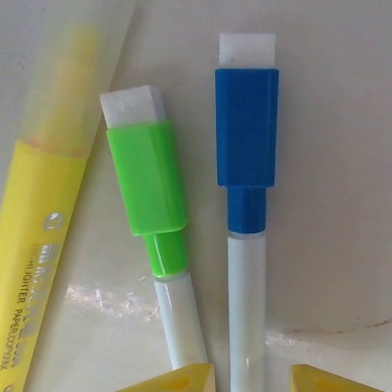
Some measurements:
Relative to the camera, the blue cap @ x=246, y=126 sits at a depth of 8 cm.
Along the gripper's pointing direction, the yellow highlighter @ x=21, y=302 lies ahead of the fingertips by 1 cm.
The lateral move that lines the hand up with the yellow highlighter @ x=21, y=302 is 6 cm left.
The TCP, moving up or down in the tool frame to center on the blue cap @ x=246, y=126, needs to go 6 cm up.
